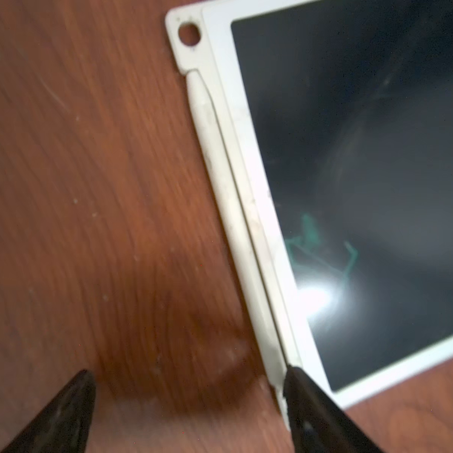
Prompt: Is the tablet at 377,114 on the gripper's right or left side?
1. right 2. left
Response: 1

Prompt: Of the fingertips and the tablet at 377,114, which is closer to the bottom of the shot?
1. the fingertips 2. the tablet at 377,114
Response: 1

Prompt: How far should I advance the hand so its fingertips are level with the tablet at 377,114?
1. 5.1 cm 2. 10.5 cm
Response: 1

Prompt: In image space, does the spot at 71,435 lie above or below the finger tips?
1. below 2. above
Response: 1

